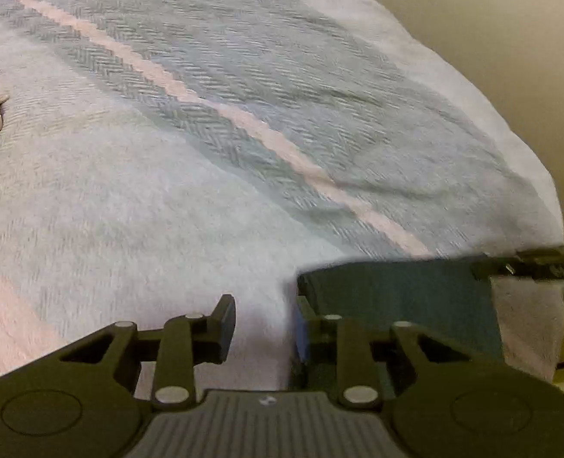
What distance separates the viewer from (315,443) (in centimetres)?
4.9

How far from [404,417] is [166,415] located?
0.05m

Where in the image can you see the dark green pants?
(405,301)

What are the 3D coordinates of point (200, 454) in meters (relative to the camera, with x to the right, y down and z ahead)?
(-0.014, 0.040, 0.045)

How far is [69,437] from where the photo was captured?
0.04 meters

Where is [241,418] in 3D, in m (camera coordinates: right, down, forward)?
(-0.008, 0.038, 0.056)

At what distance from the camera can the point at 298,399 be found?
0.06 m

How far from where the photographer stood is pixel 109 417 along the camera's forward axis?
49 millimetres

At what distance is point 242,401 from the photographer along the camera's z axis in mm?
61

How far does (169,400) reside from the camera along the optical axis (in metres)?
0.06

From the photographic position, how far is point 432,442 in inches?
1.81

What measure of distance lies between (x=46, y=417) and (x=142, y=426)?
2.2 centimetres

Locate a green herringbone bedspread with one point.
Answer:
(211, 94)

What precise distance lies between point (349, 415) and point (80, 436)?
0.178 ft

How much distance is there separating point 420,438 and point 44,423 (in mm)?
75

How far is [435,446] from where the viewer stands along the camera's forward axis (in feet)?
0.15
